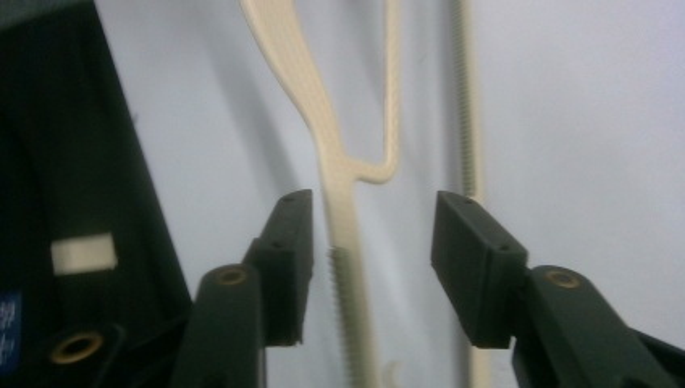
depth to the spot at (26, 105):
27 centimeters.
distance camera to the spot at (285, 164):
18 centimeters.
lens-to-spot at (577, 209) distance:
17 centimeters.
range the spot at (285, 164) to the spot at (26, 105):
24 centimeters.
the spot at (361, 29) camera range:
19 centimeters.
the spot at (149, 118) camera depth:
19 centimeters.
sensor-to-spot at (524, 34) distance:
19 centimeters.
